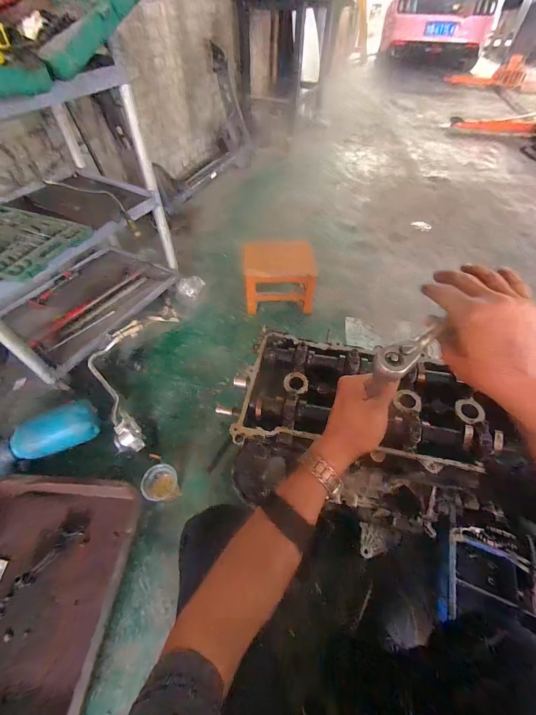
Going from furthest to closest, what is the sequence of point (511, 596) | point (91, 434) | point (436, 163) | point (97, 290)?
point (436, 163), point (97, 290), point (91, 434), point (511, 596)

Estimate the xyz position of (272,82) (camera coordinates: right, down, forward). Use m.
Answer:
(0.033, -2.015, 2.040)

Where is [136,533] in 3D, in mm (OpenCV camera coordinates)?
(-356, 478, 756)

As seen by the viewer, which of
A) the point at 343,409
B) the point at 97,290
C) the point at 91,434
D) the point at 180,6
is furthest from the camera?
the point at 180,6

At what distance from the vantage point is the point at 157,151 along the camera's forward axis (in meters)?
1.604

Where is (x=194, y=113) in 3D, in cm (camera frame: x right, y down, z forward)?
(-46.1, -153.9, 175.7)

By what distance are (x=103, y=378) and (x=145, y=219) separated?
2.799 ft

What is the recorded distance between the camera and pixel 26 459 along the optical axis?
0.721 metres

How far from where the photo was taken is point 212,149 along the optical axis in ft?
6.058

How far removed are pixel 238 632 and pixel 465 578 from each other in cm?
78.0

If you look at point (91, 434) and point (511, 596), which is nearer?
point (511, 596)

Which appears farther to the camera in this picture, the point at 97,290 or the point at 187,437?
the point at 97,290

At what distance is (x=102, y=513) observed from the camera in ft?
2.544

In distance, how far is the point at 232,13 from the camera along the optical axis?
5.578ft

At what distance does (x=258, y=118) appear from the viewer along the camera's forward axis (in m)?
2.098

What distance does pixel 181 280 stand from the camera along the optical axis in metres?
1.314

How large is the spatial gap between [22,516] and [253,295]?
1.005 metres

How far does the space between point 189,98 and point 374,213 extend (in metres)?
1.390

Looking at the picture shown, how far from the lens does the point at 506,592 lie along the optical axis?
0.663 meters

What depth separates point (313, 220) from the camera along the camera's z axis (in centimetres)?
195.4

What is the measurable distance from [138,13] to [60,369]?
5.567 ft

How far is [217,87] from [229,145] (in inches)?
11.80

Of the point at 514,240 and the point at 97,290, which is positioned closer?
the point at 97,290
